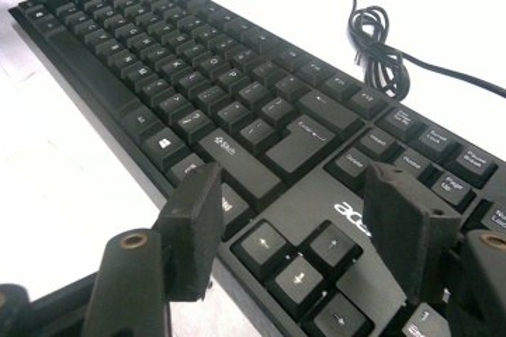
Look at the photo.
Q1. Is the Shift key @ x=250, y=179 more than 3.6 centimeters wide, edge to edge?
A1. No

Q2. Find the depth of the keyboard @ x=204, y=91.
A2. 0.17 meters

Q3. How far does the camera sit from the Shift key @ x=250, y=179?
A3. 0.14 meters

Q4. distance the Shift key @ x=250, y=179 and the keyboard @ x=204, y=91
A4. 0.07 meters

